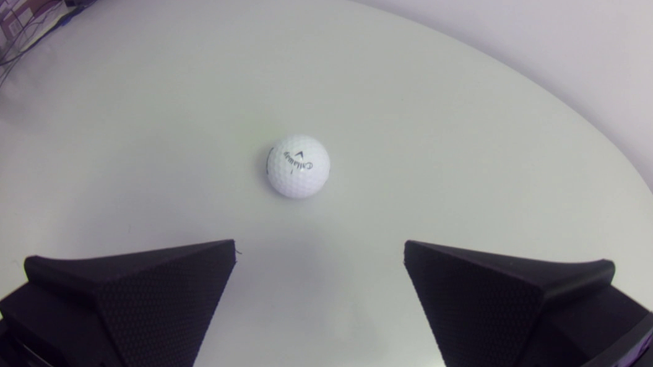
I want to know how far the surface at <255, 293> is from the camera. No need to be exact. The depth at the surface at <255, 293> is 7 inches.
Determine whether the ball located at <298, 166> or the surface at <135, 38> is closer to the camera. Of the surface at <135, 38> and the ball located at <298, 166>, the one nearer the lens is the ball located at <298, 166>.
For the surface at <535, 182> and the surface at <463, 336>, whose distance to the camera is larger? For the surface at <535, 182> versus the surface at <463, 336>, the deeper object is the surface at <535, 182>.
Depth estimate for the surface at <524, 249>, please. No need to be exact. Looking through the camera, the surface at <524, 249> is about 7 inches away.
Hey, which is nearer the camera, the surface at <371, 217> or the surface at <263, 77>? Between the surface at <371, 217> and the surface at <263, 77>, the one more in the foreground is the surface at <371, 217>.
